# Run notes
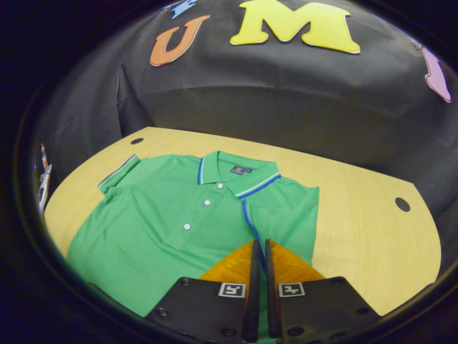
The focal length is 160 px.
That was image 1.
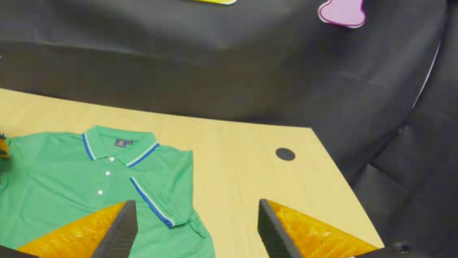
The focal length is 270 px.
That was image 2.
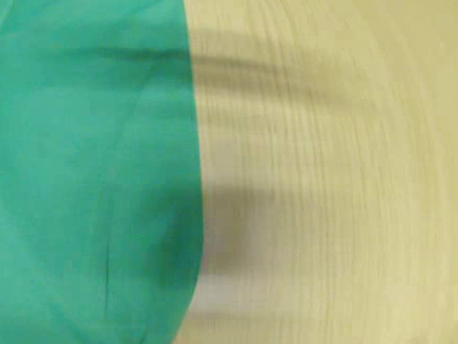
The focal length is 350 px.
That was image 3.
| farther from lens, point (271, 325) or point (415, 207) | point (415, 207) |
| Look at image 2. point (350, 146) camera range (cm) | 87.4 |
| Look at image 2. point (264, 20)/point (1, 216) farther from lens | point (264, 20) |
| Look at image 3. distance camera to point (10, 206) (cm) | 11.1 |
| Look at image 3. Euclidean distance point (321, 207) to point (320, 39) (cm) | 10.4 |
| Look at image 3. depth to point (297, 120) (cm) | 15.1 |
